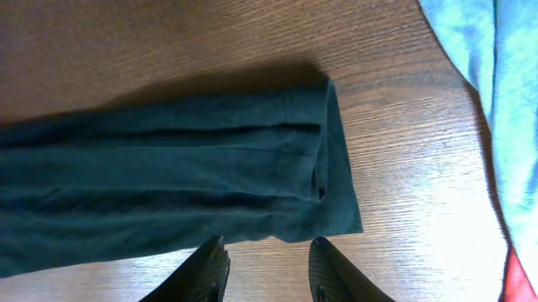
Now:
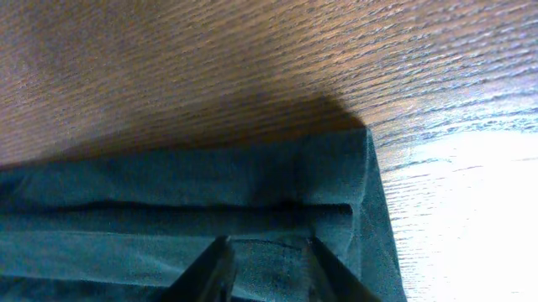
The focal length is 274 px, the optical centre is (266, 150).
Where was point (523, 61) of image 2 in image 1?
[414, 44]
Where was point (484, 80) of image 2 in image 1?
[396, 53]
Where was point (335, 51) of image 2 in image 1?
[315, 34]
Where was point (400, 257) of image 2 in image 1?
[352, 166]
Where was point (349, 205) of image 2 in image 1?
[319, 125]
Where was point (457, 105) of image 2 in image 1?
[382, 68]
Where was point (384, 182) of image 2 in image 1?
[342, 116]
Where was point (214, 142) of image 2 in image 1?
[238, 90]
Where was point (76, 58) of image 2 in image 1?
[147, 33]
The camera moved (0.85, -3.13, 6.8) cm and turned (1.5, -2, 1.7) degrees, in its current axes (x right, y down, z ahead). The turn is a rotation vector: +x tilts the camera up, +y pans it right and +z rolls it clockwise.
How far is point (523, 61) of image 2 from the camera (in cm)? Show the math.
Match in image 1: (414, 44)
Lens distortion: small
Corrected for the turn = (414, 44) rotated by (-1.5, 2, -1.7) degrees = (422, 46)
Parallax in x = 422 - 523 = -101 px
Pixels from centre = 422 - 266 = 156 px
Depth = (focal length * move right - pixels from centre * move ahead) / parallax = (274 * 0.85 - 156 * 6.8) / (-101) = (232.9 - 1060.8) / (-101) = -827.9 / (-101) = 8.2 cm
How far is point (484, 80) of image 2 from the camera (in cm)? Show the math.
Match in image 1: (396, 53)
Lens distortion: small
Corrected for the turn = (396, 53) rotated by (-1.5, 2, -1.7) degrees = (404, 55)
Parallax in x = 404 - 484 = -80 px
Pixels from centre = 404 - 266 = 138 px
Depth = (focal length * move right - pixels from centre * move ahead) / parallax = (274 * 0.85 - 138 * 6.8) / (-80) = (232.9 - 938.4) / (-80) = -705.5 / (-80) = 8.8 cm
